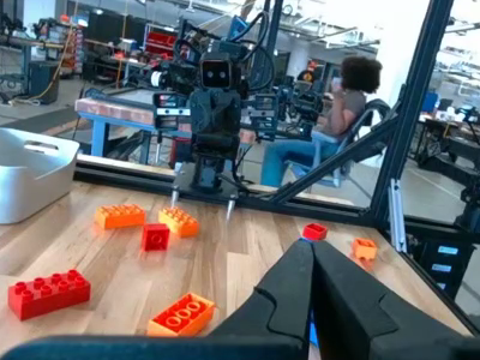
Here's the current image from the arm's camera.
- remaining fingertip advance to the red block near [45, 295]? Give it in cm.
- 21.3 cm
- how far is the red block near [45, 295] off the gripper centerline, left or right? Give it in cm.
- Left 23.5 cm
